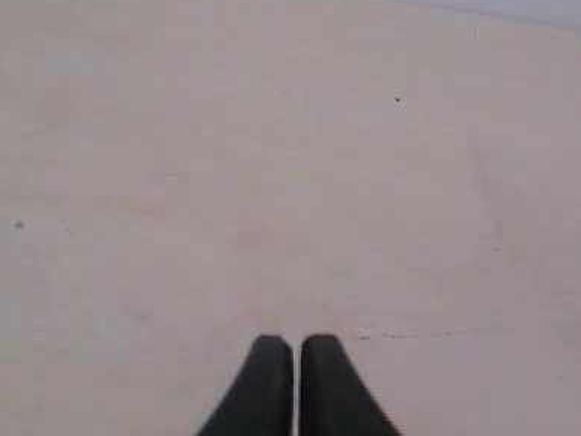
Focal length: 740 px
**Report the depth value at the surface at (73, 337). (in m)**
The surface at (73, 337) has a depth from the camera of 0.313m.

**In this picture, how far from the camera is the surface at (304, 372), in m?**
Seen from the camera, the surface at (304, 372) lies at a depth of 0.103m.

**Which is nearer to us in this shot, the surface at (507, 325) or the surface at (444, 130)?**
Of the two, the surface at (507, 325) and the surface at (444, 130), the one nearest the camera is the surface at (507, 325).

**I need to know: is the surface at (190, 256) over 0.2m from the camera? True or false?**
True.

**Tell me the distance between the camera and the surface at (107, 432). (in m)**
The distance from the camera to the surface at (107, 432) is 0.282m.

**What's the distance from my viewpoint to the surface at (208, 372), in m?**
The distance from the camera to the surface at (208, 372) is 0.308m.

